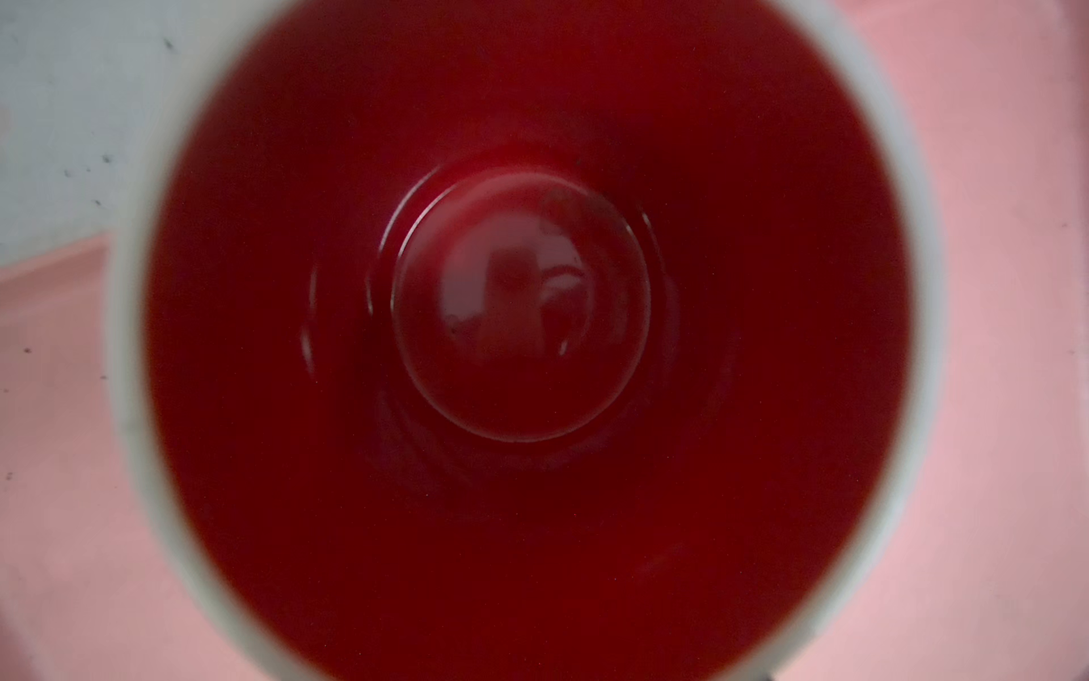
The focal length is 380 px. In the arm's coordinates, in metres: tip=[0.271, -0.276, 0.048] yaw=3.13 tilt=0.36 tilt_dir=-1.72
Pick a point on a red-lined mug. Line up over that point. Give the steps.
Red-lined mug: at (527, 273)
Spot straight below the gripper: (522, 481)
Offset right in the picture ~ 0.001 m
Offset up in the picture ~ 0.064 m
Picture right, in the arm's axes = (cos(yaw), sin(yaw)) = (cos(3.13), sin(3.13)) = (-1.000, 0.012)
Picture up, in the arm's axes = (-sin(yaw), cos(yaw)) = (-0.012, -1.000)
Move = offset right * picture right + offset up * picture up = 0.001 * (-1.000, 0.012) + 0.064 * (-0.012, -1.000) = (-0.002, -0.064) m
Target = tip + move = (0.271, -0.276) + (-0.002, -0.064) = (0.269, -0.340) m
Distance to move = sqrt((-0.002)**2 + (-0.064)**2) = 0.064 m
Already lined up (within 0.02 m)? 0.064 >= 0.02, so no
